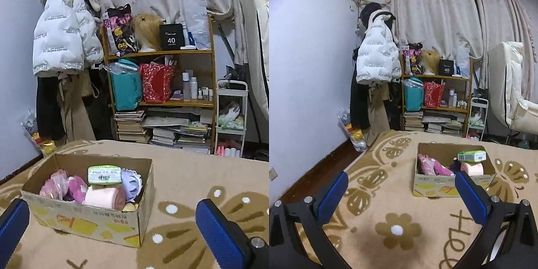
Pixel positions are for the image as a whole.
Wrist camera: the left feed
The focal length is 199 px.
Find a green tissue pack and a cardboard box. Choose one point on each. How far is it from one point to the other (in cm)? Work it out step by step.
Green tissue pack: at (104, 175), depth ≈ 31.7 cm
Cardboard box: at (88, 221), depth ≈ 32.9 cm
Offset in the image plane ≈ 9.1 cm
Depth offset = 32.9 - 31.7 = 1.2 cm
Straight-line distance = √(offset in the image plane² + depth offset²) = √(9.1² + 1.2²) = 9.2 cm
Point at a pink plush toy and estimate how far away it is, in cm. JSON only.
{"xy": [57, 187], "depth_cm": 41.4}
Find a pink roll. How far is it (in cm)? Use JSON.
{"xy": [103, 197], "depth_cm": 31.3}
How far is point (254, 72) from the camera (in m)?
0.735
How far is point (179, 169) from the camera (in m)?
0.549
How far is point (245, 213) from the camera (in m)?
0.343
